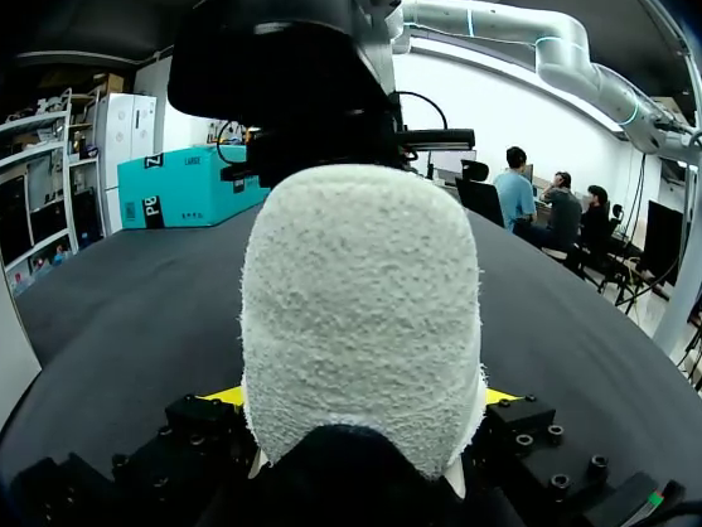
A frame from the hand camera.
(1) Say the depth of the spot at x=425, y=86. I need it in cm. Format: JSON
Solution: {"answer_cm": 270.0}
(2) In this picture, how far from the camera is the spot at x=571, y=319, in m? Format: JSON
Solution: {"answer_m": 0.224}
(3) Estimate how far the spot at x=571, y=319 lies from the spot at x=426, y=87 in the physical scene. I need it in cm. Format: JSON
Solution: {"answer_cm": 343.0}
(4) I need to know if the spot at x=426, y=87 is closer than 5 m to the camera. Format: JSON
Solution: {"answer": true}
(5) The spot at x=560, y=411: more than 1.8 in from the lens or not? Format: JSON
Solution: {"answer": true}
